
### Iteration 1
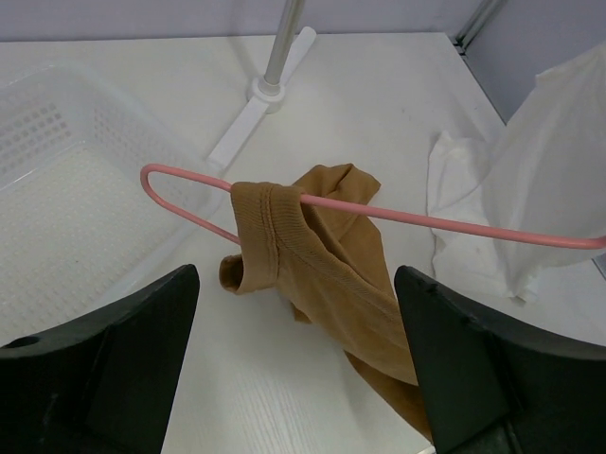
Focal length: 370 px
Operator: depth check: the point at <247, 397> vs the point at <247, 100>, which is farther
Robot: The point at <247, 100>

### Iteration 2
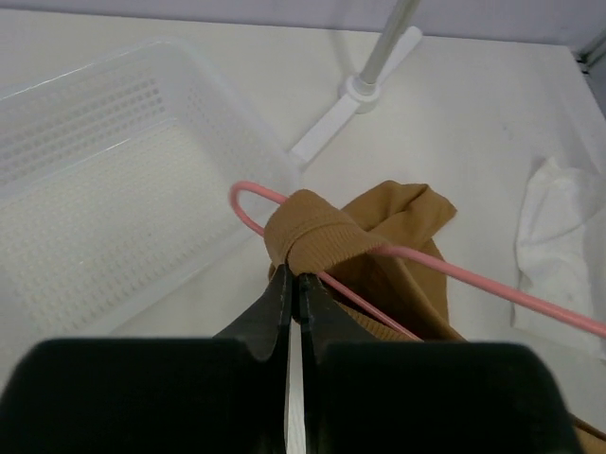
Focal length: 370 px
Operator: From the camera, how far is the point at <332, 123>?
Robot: About 52.9 cm
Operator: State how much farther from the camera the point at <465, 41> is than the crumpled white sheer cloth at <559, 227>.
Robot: About 13.2 cm

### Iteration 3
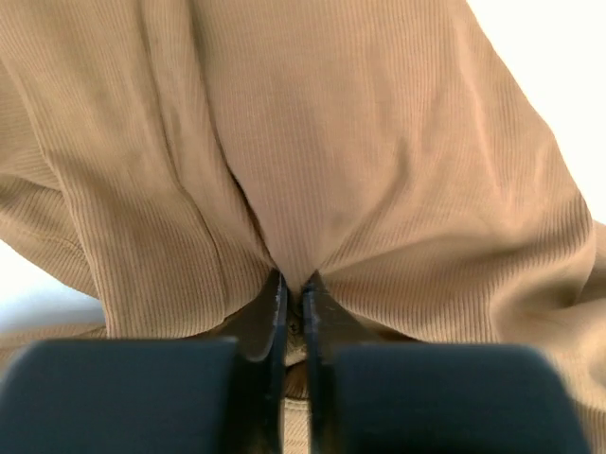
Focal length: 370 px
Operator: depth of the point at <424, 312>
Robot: About 13.0 cm
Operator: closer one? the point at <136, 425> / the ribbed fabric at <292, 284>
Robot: The point at <136, 425>
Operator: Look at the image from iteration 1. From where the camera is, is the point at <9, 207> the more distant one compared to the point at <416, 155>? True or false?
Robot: False
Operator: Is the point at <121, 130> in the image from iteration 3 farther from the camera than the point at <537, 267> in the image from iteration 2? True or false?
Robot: False
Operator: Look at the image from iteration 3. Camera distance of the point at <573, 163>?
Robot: About 14.4 cm
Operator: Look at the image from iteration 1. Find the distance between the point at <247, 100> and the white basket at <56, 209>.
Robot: About 32.0 cm
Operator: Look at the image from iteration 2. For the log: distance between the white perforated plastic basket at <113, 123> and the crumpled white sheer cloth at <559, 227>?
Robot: About 64.3 cm
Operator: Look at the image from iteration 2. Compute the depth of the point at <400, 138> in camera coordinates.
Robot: About 56.8 cm
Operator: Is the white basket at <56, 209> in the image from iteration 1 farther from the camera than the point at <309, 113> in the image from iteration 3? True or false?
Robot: True
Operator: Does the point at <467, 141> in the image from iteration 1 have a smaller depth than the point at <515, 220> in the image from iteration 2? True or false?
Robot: False
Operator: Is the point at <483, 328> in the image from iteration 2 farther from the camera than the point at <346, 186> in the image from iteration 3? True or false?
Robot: True
